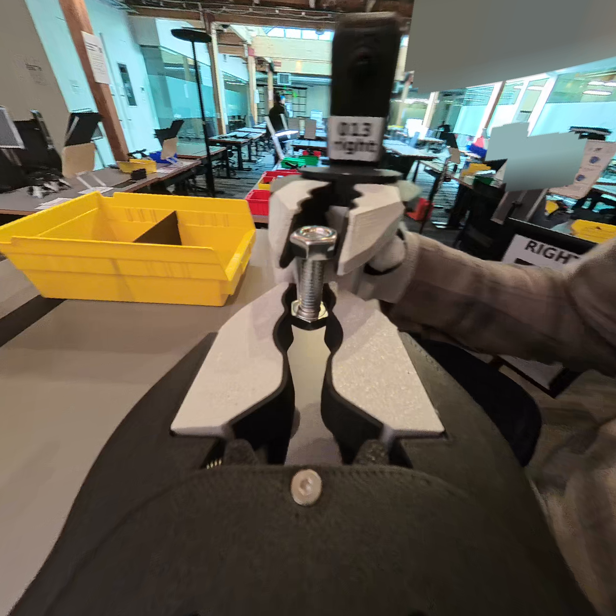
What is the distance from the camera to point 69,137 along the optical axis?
1817 millimetres

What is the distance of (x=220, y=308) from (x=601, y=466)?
41.4 centimetres

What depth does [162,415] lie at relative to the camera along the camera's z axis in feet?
0.216

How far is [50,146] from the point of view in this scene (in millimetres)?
2655

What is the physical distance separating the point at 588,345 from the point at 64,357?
56.0 cm

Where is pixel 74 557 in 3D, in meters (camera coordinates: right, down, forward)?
(-0.039, 0.042, 0.044)

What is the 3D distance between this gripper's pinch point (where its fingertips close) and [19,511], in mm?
268

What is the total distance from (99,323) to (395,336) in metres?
0.405

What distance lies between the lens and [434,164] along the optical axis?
13.510ft

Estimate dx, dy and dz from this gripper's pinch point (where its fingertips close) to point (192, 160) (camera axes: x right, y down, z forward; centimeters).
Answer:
(-162.9, -206.4, 348.6)

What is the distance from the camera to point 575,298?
0.813ft

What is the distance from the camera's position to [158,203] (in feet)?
1.601

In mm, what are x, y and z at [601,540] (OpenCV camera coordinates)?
(186, 147, 164)

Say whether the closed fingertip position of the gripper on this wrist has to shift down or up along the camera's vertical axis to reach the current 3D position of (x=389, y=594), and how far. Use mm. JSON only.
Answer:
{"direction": "down", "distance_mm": 52}

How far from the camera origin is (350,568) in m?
0.040

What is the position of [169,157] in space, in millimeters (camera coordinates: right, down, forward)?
(-1721, -1872, 3205)

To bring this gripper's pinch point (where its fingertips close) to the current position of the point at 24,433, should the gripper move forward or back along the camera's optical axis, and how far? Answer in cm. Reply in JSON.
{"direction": "forward", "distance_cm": 8.9}

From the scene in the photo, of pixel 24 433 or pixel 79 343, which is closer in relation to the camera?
pixel 24 433

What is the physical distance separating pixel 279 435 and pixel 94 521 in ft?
0.669

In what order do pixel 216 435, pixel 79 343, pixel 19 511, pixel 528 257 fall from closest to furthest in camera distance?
pixel 216 435
pixel 19 511
pixel 79 343
pixel 528 257

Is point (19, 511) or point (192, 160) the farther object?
point (192, 160)

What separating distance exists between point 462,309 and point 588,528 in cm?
17.6

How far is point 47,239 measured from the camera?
31.5 cm

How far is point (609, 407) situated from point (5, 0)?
8.704 metres

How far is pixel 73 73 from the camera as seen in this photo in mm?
4897

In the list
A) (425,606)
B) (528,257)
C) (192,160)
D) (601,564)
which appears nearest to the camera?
(425,606)

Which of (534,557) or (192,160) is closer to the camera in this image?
(534,557)
